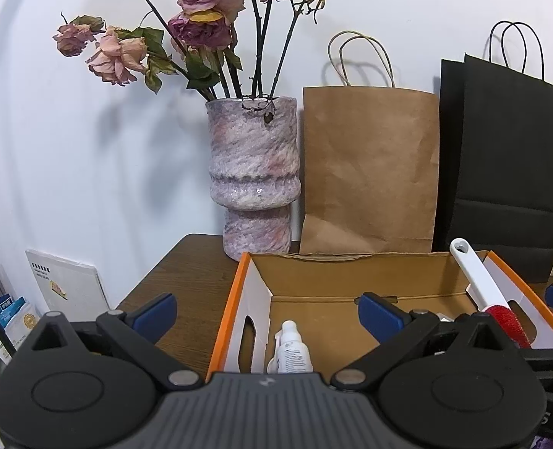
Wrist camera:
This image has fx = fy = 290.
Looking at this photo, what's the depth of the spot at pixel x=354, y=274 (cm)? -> 32.9 centimeters
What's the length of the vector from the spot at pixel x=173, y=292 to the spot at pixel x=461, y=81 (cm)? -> 48.3 centimeters
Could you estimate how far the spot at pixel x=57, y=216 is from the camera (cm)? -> 63.9 centimeters
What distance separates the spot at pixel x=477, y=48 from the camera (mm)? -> 319 millimeters
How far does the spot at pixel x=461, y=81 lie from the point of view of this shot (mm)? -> 283 millimeters
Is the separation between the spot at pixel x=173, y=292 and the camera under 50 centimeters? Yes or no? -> Yes
